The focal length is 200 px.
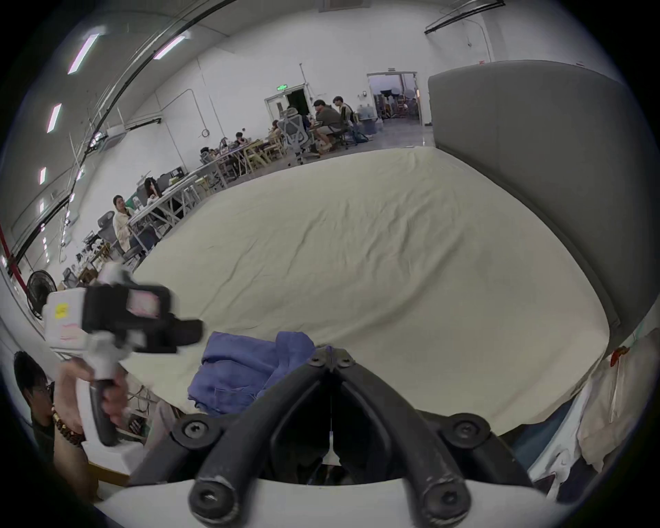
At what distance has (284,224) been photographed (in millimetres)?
661

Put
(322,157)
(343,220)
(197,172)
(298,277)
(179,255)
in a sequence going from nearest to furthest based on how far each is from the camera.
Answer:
(298,277) → (343,220) → (179,255) → (197,172) → (322,157)

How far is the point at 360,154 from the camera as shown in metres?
1.191

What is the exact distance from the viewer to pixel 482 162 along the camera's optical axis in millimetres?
618

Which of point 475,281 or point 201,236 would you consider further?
point 201,236

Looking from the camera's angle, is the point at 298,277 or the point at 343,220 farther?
the point at 343,220

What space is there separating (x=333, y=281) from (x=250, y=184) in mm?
1281

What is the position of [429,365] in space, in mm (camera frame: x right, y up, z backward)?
(145, -149, -237)

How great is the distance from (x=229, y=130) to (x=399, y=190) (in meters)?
7.859

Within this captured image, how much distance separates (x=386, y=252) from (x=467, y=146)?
2.690 feet

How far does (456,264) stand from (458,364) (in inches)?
8.43

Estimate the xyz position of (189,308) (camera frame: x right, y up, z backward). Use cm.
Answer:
(-40.2, -12.7, -45.8)

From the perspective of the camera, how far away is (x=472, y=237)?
397 mm

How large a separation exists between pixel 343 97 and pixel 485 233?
23.099 ft

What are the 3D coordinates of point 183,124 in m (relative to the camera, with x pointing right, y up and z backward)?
(-5.905, 5.614, -4.994)

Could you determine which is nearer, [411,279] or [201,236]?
[411,279]

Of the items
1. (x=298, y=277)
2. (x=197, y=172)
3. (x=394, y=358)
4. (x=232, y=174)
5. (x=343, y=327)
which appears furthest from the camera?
(x=232, y=174)

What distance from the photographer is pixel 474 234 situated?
403 mm

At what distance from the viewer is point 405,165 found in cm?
86.2

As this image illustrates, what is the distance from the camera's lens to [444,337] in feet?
0.851

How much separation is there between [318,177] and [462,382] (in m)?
1.036

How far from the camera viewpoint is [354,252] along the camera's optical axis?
463 millimetres

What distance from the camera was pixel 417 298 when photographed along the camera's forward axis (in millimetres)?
327
